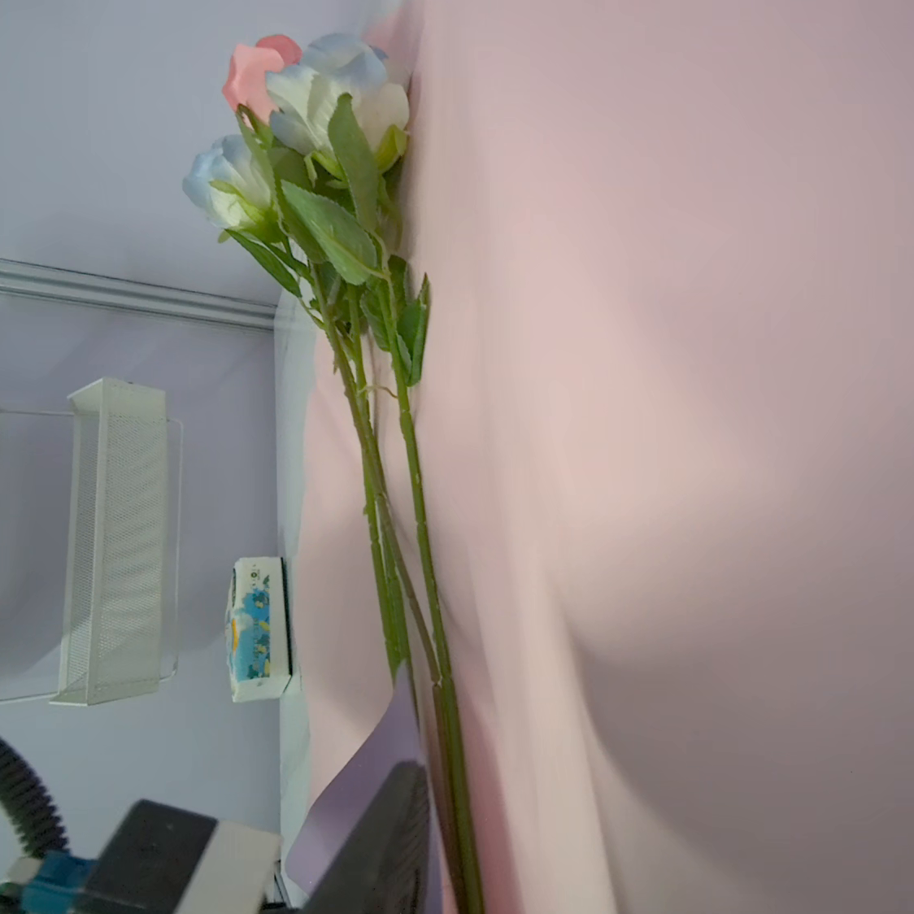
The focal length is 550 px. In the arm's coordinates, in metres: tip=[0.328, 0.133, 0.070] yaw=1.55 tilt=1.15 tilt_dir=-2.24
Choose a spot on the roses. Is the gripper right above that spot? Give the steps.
Roses: at (332, 127)
Spot straight below the gripper: (727, 731)
Gap right in the picture ~ -0.160 m
Gap up in the picture ~ 0.218 m
Picture right, in the arm's axes = (cos(yaw), sin(yaw)) = (cos(1.55), sin(1.55)) = (0.021, 1.000)
Picture up, in the arm's axes = (-sin(yaw), cos(yaw)) = (-1.000, 0.021)
Move = gap right * picture right + gap up * picture up = -0.160 * (0.021, 1.000) + 0.218 * (-1.000, 0.021) = (-0.221, -0.155) m
Target = tip + move = (0.328, 0.133) + (-0.221, -0.155) = (0.107, -0.022) m
Distance to move = sqrt((-0.221)**2 + (-0.155)**2) = 0.270 m
Lined up (within 0.02 m)? 0.270 >= 0.02, so no
